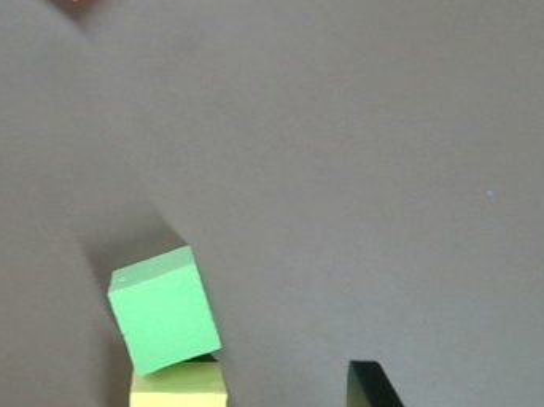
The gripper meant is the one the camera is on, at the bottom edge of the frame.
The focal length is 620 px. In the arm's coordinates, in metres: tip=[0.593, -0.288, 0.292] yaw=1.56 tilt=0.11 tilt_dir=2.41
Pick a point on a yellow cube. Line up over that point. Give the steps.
Yellow cube: at (177, 403)
Spot straight below the gripper: (164, 240)
Gap right in the picture ≈ 0.007 m
Gap up in the picture ≈ -0.099 m
Picture right, in the arm's axes = (cos(yaw), sin(yaw)) = (cos(1.56), sin(1.56)) = (0.011, 1.000)
Picture up, in the arm's axes = (-sin(yaw), cos(yaw)) = (-1.000, 0.011)
Move = gap right · picture right + gap up · picture up = 0.007 · (0.011, 1.000) + (-0.099) · (-1.000, 0.011) = (0.099, 0.006) m
Target = tip + move = (0.593, -0.288) + (0.099, 0.006) = (0.692, -0.282) m
Distance to move = √(0.099² + 0.006²) = 0.099 m
Lined up already (within 0.02 m)? 0.099 ≥ 0.02, so no
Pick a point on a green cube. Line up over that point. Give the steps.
Green cube: at (156, 294)
Spot straight below the gripper: (164, 240)
Gap right in the picture ≈ -0.006 m
Gap up in the picture ≈ -0.027 m
Picture right, in the arm's axes = (cos(yaw), sin(yaw)) = (cos(1.56), sin(1.56)) = (0.011, 1.000)
Picture up, in the arm's axes = (-sin(yaw), cos(yaw)) = (-1.000, 0.011)
Move = gap right · picture right + gap up · picture up = -0.006 · (0.011, 1.000) + (-0.027) · (-1.000, 0.011) = (0.027, -0.006) m
Target = tip + move = (0.593, -0.288) + (0.027, -0.006) = (0.620, -0.294) m
Distance to move = √(0.027² + (-0.006)²) = 0.028 m
Lined up already (within 0.02 m)? 0.028 ≥ 0.02, so no
